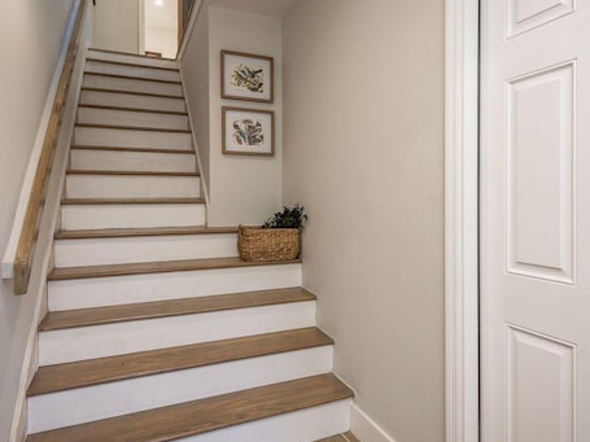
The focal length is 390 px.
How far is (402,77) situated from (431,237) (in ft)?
2.13

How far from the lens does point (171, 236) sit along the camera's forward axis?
2.44m

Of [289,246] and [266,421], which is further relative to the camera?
[289,246]

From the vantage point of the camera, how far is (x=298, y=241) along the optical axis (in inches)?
98.5

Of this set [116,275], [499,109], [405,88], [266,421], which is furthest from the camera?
[116,275]

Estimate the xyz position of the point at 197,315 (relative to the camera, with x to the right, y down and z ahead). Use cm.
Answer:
(-50, 48, 205)

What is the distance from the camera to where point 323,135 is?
7.17 feet

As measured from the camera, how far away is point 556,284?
1058mm

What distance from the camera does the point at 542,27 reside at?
41.2 inches

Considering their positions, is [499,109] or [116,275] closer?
[499,109]

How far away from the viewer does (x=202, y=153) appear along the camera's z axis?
3017mm

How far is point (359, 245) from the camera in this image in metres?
1.86

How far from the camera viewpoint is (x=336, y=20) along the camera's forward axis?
199 centimetres

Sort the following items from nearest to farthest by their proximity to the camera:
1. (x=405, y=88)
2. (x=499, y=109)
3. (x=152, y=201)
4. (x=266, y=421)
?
(x=499, y=109) → (x=405, y=88) → (x=266, y=421) → (x=152, y=201)

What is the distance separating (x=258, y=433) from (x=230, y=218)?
139cm

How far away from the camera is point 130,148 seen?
3035mm

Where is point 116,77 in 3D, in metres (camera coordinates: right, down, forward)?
(-1.74, -1.41, 3.78)

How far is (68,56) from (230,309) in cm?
186

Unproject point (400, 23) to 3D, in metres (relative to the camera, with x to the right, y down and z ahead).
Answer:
(0.43, -0.80, 1.51)

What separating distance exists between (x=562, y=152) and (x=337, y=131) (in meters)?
1.16

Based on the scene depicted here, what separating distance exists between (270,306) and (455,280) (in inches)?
46.0

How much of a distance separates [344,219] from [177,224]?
130 cm

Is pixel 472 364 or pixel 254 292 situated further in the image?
pixel 254 292
